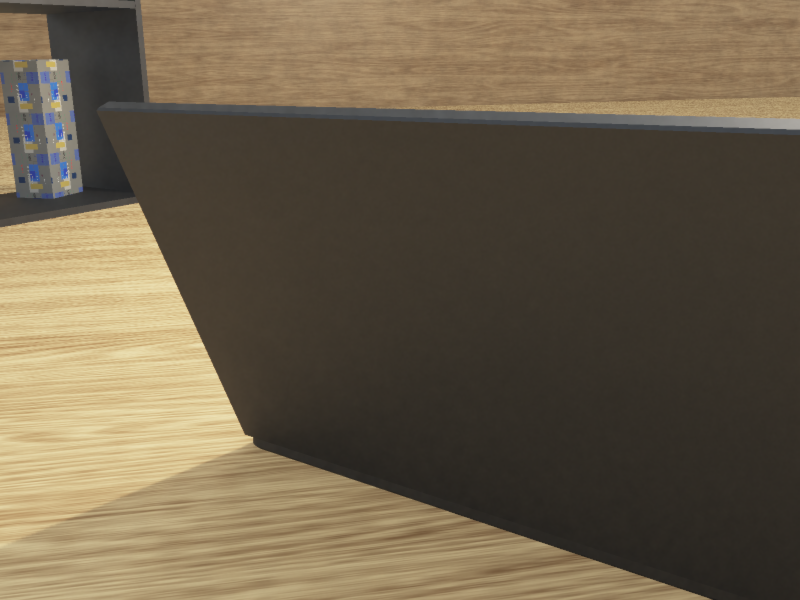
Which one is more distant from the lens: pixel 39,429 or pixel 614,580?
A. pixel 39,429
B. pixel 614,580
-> A
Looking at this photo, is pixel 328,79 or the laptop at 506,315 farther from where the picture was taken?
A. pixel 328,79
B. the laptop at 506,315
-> A
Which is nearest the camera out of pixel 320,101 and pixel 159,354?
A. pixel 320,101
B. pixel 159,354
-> B
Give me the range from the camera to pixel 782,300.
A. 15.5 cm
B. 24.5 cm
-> B
